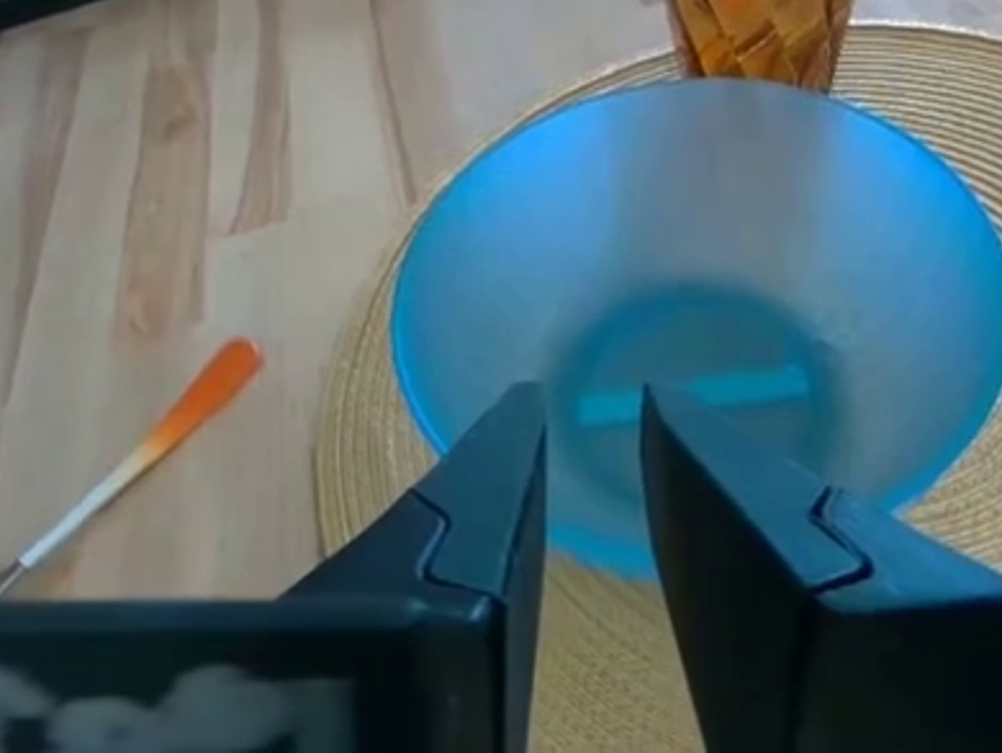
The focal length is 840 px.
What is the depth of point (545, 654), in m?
0.246
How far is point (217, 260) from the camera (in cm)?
38.1
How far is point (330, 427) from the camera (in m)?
0.311
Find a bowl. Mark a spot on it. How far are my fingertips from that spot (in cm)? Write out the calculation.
Where the fingertips would meet: pixel (614, 429), depth ≈ 10.9 cm
Bowl: pixel (707, 237), depth ≈ 31.3 cm
Ahead = object depth - fingertip depth = 31.3 - 10.9 = 20.4 cm
Right of the fingertips ≈ 5.5 cm
Down from the fingertips ≈ -3.7 cm
Total distance = √(ahead² + right² + down²) = √(20.4² + 5.5² + (-3.7)²) = 21.4 cm
